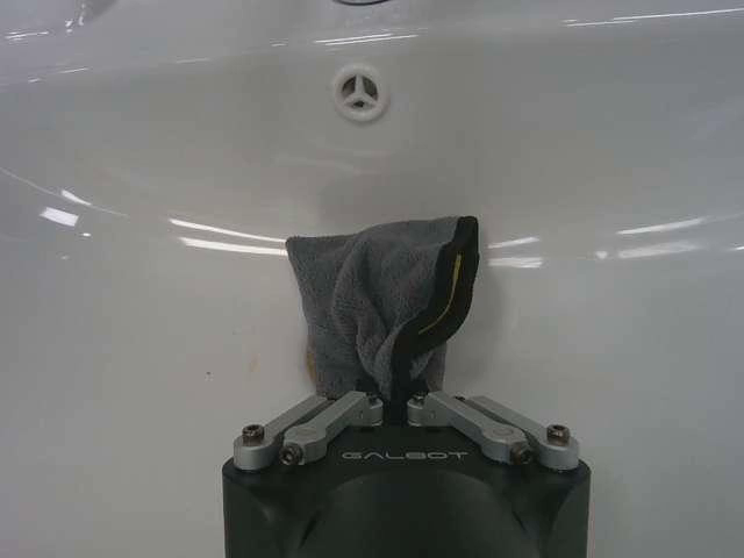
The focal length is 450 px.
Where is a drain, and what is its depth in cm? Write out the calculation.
Position in the image: (360, 93)
Edges: (360, 64), (360, 121)
Apparent size = 121 - 64 = 57 px
True size ≈ 2.5 cm
Depth = focal length · true size / apparent size = 450 · 2.5 / 57 = 19.7 cm
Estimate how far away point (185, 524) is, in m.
0.230
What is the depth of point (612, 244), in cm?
21.9
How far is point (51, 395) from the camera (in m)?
0.264
